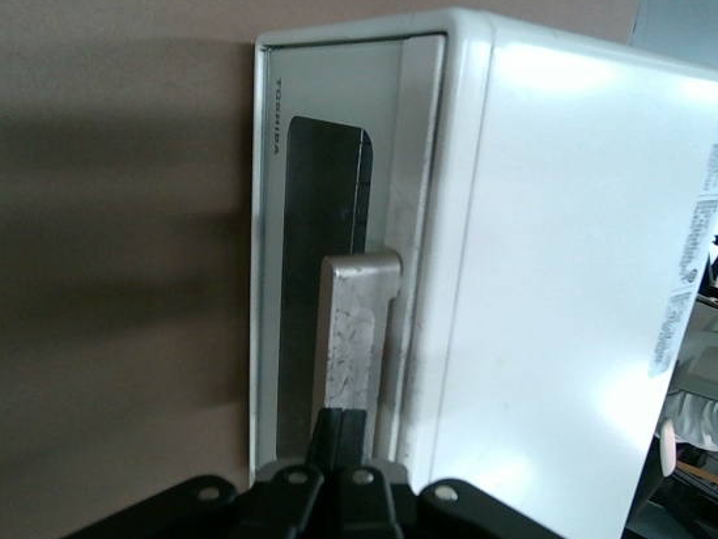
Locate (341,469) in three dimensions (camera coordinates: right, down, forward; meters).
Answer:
(-0.004, 0.046, 0.117)

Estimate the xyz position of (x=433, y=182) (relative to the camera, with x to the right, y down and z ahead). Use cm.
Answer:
(2.5, -2.9, 16.4)

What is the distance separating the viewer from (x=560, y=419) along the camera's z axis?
24.4 cm

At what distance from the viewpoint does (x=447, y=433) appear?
20.1 cm

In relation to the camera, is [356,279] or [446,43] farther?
[356,279]

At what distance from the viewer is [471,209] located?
168mm

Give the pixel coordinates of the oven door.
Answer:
[330,257]

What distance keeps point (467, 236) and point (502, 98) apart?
0.152 feet

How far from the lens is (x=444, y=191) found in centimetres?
16.3

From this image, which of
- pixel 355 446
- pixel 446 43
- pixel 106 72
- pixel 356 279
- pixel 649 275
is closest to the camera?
pixel 355 446

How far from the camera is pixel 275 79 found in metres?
0.275

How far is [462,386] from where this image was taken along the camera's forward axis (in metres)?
0.196

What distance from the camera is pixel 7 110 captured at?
26.2 centimetres

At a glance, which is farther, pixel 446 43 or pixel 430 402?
pixel 430 402

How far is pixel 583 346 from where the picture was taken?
234 mm

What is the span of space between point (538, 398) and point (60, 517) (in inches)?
12.67

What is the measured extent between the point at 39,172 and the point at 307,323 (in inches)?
6.60

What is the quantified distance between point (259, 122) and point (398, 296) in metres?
0.165
